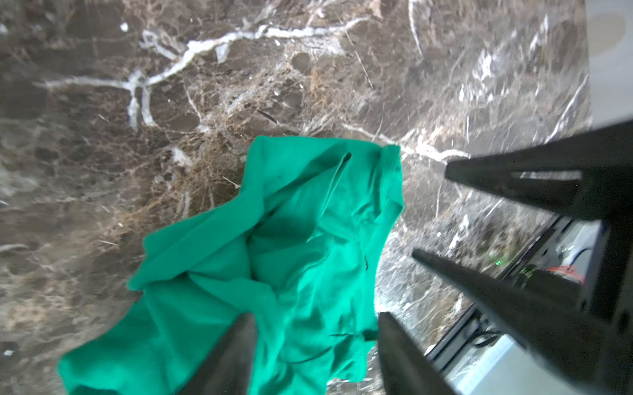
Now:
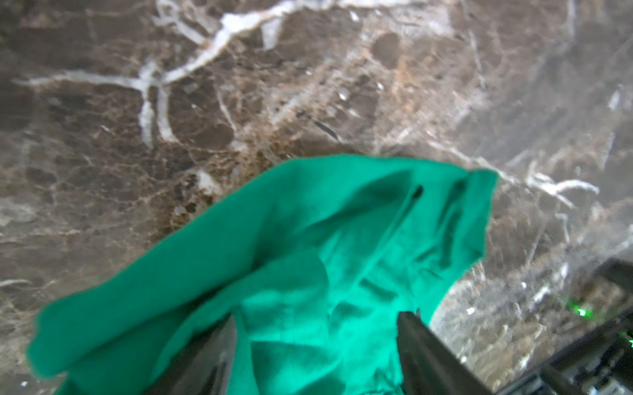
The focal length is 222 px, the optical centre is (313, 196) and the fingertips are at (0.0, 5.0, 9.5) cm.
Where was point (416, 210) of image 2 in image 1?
[350, 173]
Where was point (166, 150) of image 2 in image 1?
[148, 132]
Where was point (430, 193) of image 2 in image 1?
[359, 161]
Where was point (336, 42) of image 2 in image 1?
[267, 59]
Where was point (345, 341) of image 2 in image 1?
[314, 284]
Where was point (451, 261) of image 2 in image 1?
[381, 210]
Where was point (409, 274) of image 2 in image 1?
[354, 224]
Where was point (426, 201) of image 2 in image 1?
[357, 167]
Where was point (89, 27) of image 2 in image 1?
[93, 48]
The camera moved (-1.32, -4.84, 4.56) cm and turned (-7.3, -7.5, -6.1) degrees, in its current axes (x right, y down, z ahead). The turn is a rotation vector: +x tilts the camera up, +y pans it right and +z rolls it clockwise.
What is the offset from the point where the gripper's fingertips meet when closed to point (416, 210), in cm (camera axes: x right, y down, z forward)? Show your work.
In image 1: (350, 173)
Lens distortion: small
Corrected for the turn = (350, 173) rotated by (7.3, 7.5, 6.1) degrees = (386, 149)
Disparity in y = 149 - 210 = -61 px
Pixels from centre = 149 - 196 = -47 px
Depth = (focal length * move down - pixels from centre * move ahead) / disparity = (222 * (-4.84) - (-47) * 4.56) / (-61) = (-1074.48 - (-214.32)) / (-61) = -860.16 / (-61) = 14.1 cm
Right of the camera = (x - centre x) * depth / focal length = (416 - 313) * 14.1 / 222 = 6.5 cm
Down from the camera = (y - centre y) * depth / focal length = (210 - 196) * 14.1 / 222 = 0.9 cm
From the fingertips = (right, down, depth) - fingertips = (6.5, 0.9, 14.1) - (0.0, 5.0, 9.5) = (6.5, -4.1, 4.6) cm
Between the fingers? no
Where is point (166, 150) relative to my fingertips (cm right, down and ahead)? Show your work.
In image 1: (148, 132)
Lens distortion: small
Corrected for the turn = (148, 132) rotated by (7.3, 7.5, 6.1) degrees = (191, 91)
Disparity in y = 91 - 150 = -59 px
Pixels from centre = 91 - 196 = -105 px
Depth = (focal length * move down - pixels from centre * move ahead) / disparity = (222 * (-4.84) - (-105) * 4.56) / (-59) = (-1074.48 - (-478.8)) / (-59) = -595.68 / (-59) = 10.1 cm
Right of the camera = (x - centre x) * depth / focal length = (166 - 313) * 10.1 / 222 = -6.7 cm
Down from the camera = (y - centre y) * depth / focal length = (150 - 196) * 10.1 / 222 = -2.1 cm
From the fingertips = (right, down, depth) - fingertips = (-6.7, -2.1, 10.1) - (0.0, 5.0, 9.5) = (-6.7, -7.1, 0.6) cm
Between the fingers? no
